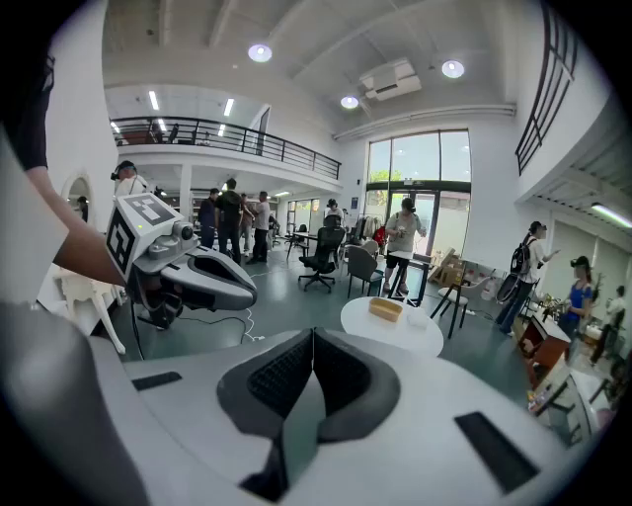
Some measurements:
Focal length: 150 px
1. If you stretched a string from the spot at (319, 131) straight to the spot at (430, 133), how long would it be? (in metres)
3.88 m
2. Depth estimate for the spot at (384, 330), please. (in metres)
0.58 m
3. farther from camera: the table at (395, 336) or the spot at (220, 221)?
the spot at (220, 221)
